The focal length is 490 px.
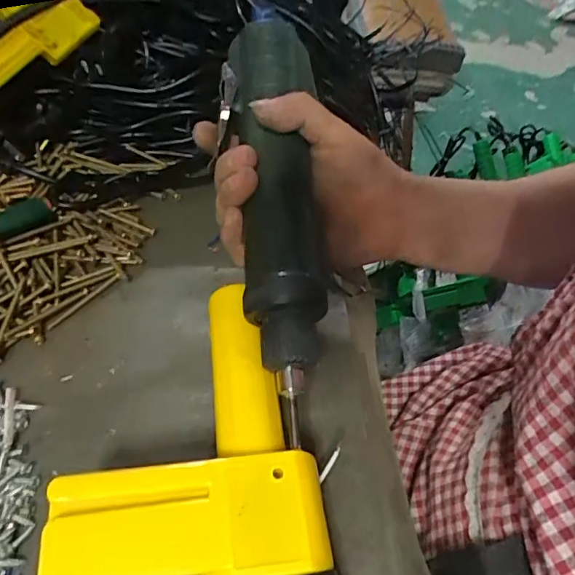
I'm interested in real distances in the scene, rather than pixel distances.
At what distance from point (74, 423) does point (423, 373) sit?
0.961 feet

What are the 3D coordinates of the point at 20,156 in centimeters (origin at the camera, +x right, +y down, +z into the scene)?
(-20.7, -10.1, 37.6)

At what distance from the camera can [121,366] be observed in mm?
294

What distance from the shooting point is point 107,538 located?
0.19 metres

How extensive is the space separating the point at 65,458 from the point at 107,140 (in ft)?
0.89

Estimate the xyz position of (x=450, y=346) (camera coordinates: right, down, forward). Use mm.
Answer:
(355, 127, 1056)

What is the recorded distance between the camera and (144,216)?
0.38 metres

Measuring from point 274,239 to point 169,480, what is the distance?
0.421 ft

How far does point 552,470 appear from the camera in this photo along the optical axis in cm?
23.7

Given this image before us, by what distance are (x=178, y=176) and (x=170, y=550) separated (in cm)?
29.3

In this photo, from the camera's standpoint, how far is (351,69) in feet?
1.66

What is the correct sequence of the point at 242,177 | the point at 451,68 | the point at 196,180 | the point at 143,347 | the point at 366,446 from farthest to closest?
the point at 451,68 → the point at 196,180 → the point at 143,347 → the point at 366,446 → the point at 242,177

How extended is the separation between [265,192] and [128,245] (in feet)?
0.47

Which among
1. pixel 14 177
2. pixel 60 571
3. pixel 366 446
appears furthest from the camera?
pixel 14 177

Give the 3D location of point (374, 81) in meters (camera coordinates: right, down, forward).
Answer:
(0.096, -0.227, 0.535)

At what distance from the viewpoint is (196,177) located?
0.40 metres

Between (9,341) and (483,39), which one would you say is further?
(483,39)

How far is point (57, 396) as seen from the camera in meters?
0.28

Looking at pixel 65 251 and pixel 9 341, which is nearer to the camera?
pixel 9 341

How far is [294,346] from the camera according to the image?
22.8 centimetres

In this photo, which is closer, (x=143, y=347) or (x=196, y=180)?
(x=143, y=347)

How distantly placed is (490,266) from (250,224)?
0.16 meters

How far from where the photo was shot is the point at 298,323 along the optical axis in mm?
231
